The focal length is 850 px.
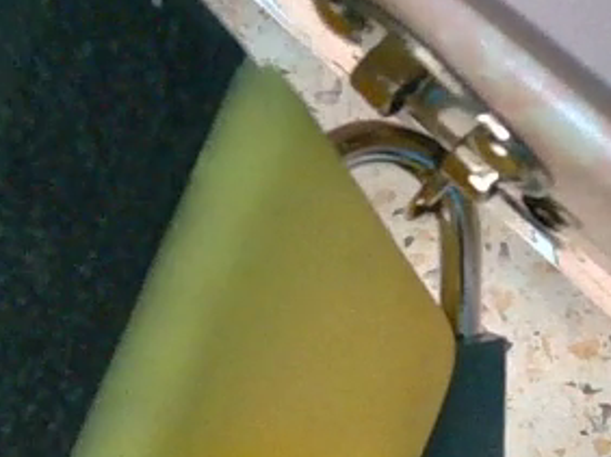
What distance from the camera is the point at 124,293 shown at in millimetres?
40

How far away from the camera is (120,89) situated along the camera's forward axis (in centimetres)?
3.8

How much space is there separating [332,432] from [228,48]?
27 mm

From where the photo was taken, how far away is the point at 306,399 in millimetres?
51

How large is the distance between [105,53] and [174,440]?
0.062 feet

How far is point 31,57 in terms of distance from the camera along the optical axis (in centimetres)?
3.7

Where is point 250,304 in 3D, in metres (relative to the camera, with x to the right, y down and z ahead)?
(-0.003, 0.004, 0.043)

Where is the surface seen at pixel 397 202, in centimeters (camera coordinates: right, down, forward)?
(1.5, -0.4, 13.5)

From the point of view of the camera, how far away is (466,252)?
0.265 feet

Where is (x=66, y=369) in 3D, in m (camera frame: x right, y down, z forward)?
(-0.011, 0.006, 0.039)

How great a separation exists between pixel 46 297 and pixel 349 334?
21mm

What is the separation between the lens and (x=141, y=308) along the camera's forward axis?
0.132 ft

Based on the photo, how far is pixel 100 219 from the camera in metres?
0.039

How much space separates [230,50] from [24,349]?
16mm

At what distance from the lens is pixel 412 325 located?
0.062 m

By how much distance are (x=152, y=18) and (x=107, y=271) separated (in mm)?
11

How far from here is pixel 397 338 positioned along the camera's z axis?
0.197ft
